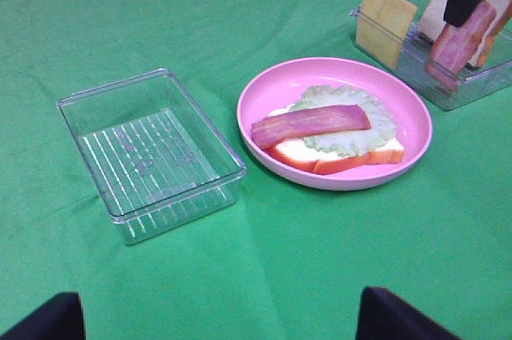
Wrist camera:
The bacon strip @ (271, 130) lies to the gripper's right.
The forward distance from the fingertips along the gripper's pointing direction to the bacon strip @ (271, 130) is 16 in.
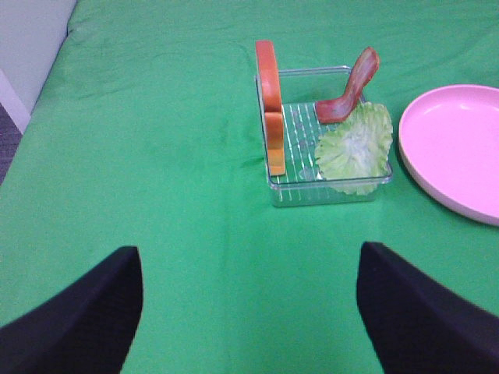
The lettuce leaf lies to the gripper's right.
The forward distance from the fingertips along the gripper's pointing direction to the lettuce leaf is 14 in.
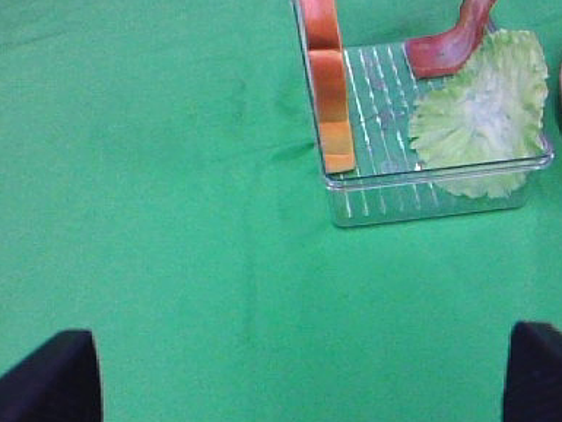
The lettuce leaf lies to the gripper's right.
The forward distance from the fingertips along the gripper's pointing direction to the lettuce leaf is 14 in.
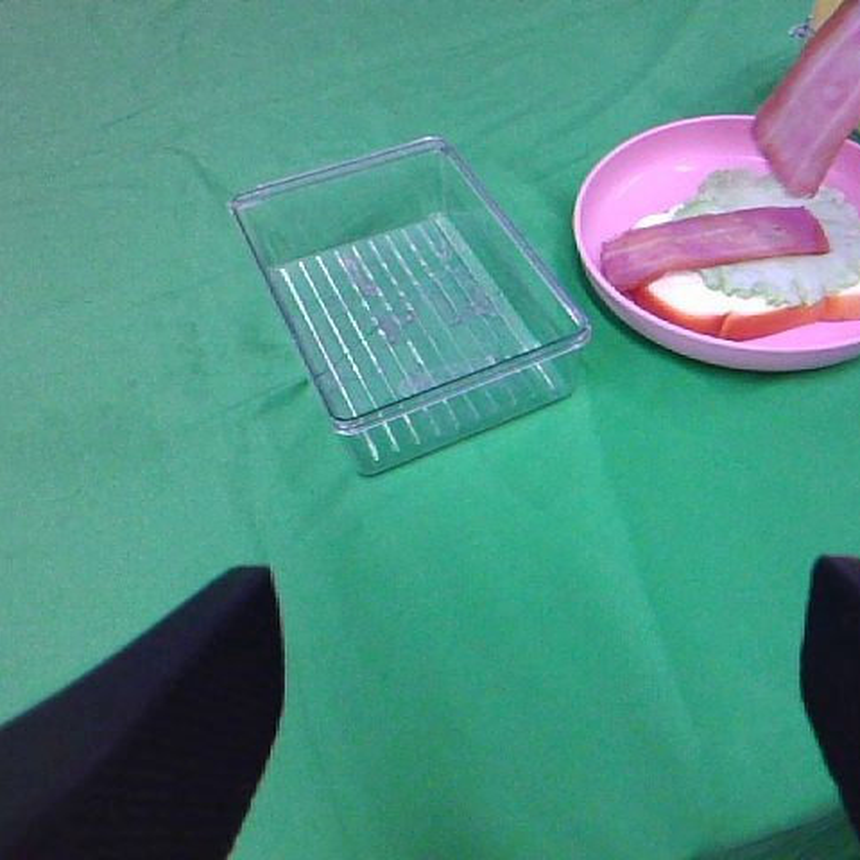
The bread slice @ (679, 296) lies to the gripper's right.
The forward distance from the fingertips along the gripper's pointing direction to the bacon strip @ (640, 255) is 16 in.
